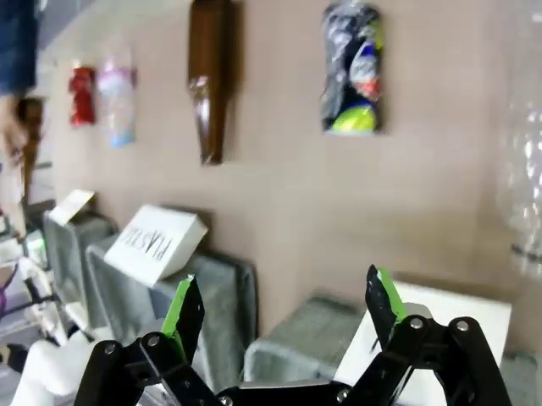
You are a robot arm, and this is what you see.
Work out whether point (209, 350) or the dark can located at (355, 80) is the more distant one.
Point (209, 350).

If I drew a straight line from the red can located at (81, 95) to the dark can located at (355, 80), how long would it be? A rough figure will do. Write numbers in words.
Five hundred forty-six millimetres.

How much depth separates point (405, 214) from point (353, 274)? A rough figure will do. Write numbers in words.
Forty-one millimetres.

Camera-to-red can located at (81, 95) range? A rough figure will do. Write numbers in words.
Five hundred eleven millimetres.

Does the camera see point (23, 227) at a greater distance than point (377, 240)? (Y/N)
Y.

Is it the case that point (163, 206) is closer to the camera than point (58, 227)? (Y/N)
Y.

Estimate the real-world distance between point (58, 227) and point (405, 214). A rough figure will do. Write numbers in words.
Seven hundred ninety-six millimetres.

